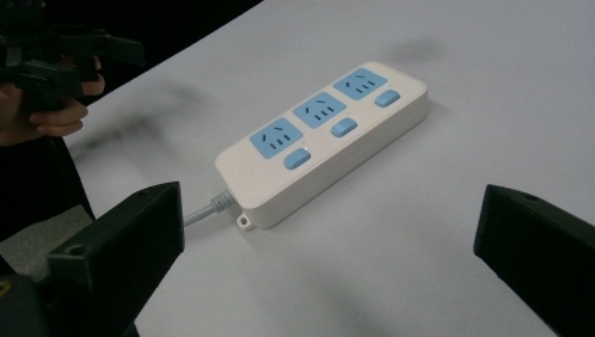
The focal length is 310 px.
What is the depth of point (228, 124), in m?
0.34
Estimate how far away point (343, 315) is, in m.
0.17
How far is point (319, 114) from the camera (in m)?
0.24
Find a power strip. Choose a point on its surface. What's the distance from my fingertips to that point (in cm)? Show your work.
Where the fingertips would meet: at (321, 186), depth ≈ 11.2 cm
Power strip: at (288, 160), depth ≈ 21.5 cm
Ahead = object depth − fingertip depth = 21.5 − 11.2 = 10.3 cm
Right of the fingertips ≈ -1.5 cm
Down from the fingertips ≈ -1.2 cm
Distance = √(ahead² + right² + down²) = √(10.3² + (-1.5)² + (-1.2)²) = 10.5 cm
